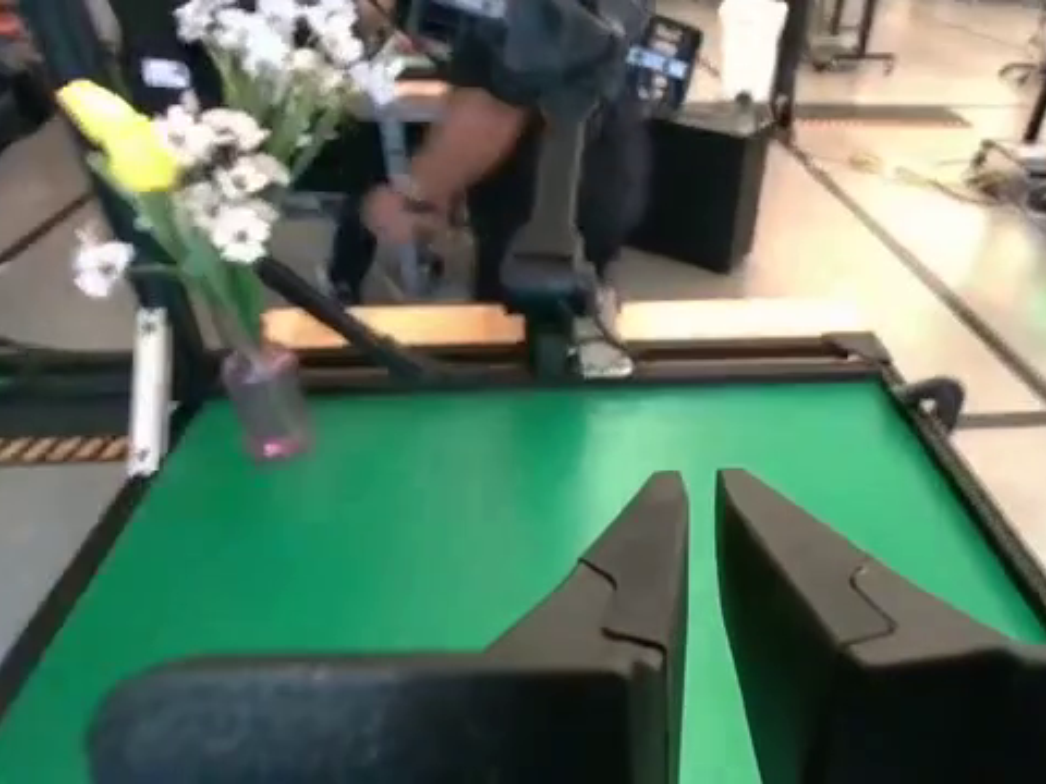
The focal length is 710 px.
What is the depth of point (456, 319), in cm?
85.7
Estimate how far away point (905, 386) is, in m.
0.739
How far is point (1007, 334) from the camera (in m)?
2.560
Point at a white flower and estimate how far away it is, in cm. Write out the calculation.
Location: (240, 231)
Endpoints: (214, 224), (266, 239)
Size in the image = √((266 - 214)² + (239 - 224)²) = 54 px
Real size ≈ 3.5 cm
Depth = focal length × real size / size in the image = 710 × 3.5 / 54 = 46.0 cm
